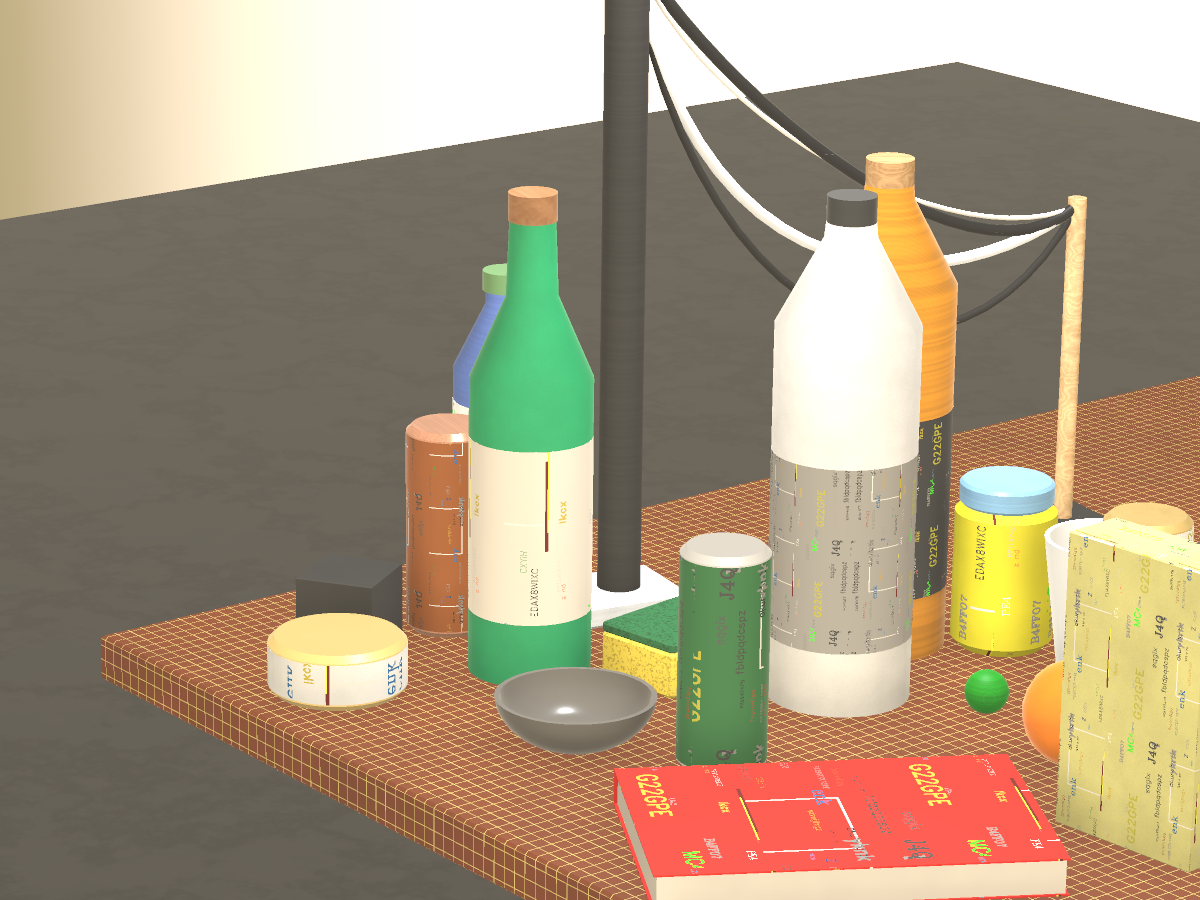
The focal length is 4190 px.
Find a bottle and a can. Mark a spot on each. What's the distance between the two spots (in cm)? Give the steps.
Bottle: pixel (530, 466), depth ≈ 250.9 cm
Can: pixel (337, 661), depth ≈ 249.7 cm
Gap across the image ≈ 16.3 cm
Depth gap = 250.9 - 249.7 = 1.2 cm
Straight-line distance = sqrt(gap across the image^2 + depth gap^2) = sqrt(16.3^2 + 1.2^2) = 16.3 cm
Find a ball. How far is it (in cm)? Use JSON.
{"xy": [986, 691], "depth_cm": 250.3}
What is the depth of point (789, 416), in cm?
247.1
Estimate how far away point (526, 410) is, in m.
2.498
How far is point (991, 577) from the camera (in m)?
2.593
